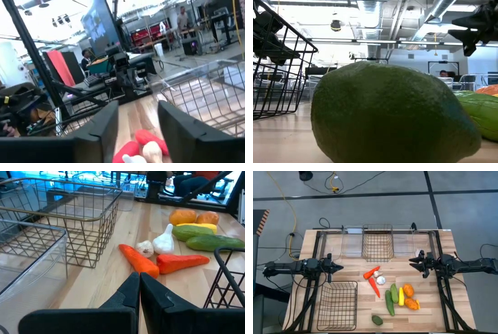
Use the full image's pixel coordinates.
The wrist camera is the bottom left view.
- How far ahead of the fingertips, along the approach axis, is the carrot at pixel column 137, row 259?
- Roughly 0.183 meters.
